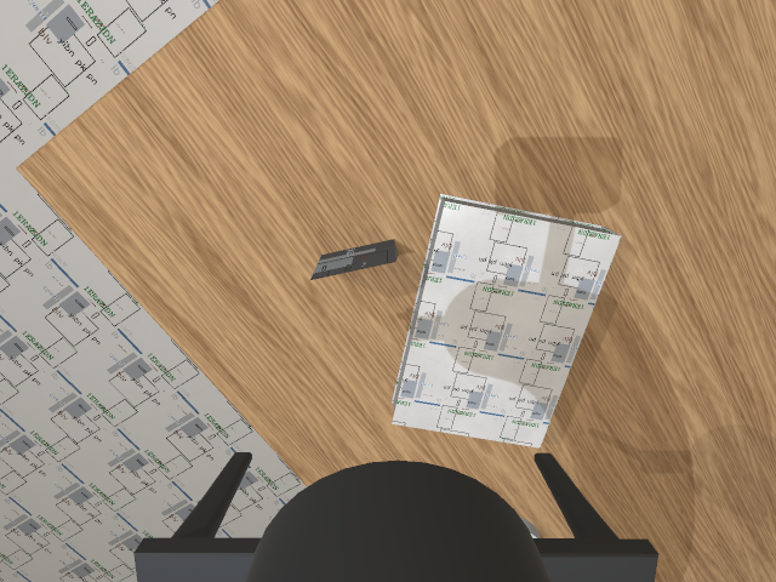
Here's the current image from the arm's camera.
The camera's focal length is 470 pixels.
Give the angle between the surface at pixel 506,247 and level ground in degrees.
0
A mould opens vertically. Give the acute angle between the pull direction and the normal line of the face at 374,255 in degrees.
90
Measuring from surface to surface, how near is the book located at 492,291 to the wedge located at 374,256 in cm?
2
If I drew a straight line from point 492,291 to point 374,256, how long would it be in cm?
10
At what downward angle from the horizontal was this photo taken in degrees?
69
